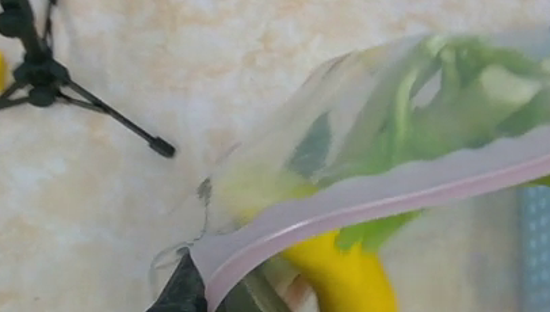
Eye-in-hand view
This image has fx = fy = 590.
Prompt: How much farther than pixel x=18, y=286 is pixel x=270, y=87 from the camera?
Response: Approx. 103 millimeters

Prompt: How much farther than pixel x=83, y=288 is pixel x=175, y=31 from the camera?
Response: Approx. 101 millimeters

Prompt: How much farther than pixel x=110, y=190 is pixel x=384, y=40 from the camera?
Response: Approx. 100 millimeters

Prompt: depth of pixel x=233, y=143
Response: Approx. 511 millimeters

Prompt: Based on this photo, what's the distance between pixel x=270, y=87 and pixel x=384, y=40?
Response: Approx. 123 millimeters

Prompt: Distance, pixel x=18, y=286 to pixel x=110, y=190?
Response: Approx. 106 millimeters

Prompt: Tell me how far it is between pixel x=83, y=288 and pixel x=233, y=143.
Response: Approx. 176 millimeters

